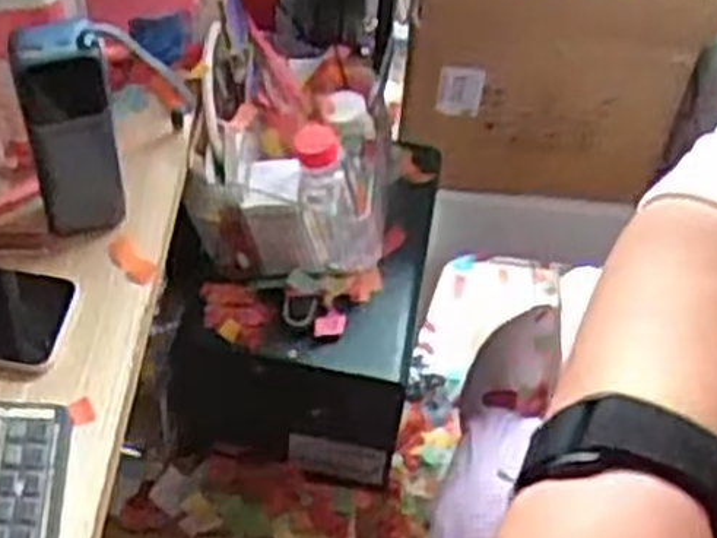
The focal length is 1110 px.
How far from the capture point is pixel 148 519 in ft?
3.260

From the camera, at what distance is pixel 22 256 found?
74.1 cm

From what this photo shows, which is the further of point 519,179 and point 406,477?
point 406,477

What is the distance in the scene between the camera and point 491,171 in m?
1.110

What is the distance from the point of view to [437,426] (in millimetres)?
1500

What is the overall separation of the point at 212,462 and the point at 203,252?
8.09 inches

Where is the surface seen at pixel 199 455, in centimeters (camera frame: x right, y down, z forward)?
(-14.6, 16.9, 101.9)

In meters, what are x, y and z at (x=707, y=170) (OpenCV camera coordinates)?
(0.112, -0.032, 0.363)

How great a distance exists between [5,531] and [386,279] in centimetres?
40.9

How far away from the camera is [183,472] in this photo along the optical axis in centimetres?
101.4

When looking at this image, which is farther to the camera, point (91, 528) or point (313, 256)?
point (313, 256)

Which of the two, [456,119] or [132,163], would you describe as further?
[456,119]

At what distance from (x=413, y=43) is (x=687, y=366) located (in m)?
0.727

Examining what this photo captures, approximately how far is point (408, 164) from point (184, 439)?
1.047 feet

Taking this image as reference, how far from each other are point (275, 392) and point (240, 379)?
0.031 m

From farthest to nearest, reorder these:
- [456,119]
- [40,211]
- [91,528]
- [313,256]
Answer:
[456,119]
[313,256]
[40,211]
[91,528]

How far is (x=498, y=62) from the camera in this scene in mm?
987

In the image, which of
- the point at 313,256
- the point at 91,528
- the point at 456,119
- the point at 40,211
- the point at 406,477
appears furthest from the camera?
the point at 406,477

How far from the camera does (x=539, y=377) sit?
937mm

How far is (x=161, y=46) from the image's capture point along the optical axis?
88.6 cm

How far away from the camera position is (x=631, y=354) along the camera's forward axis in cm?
30.7

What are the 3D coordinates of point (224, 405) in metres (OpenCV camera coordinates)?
(-0.115, 0.116, 0.952)

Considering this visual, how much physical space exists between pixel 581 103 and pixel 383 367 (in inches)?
13.31
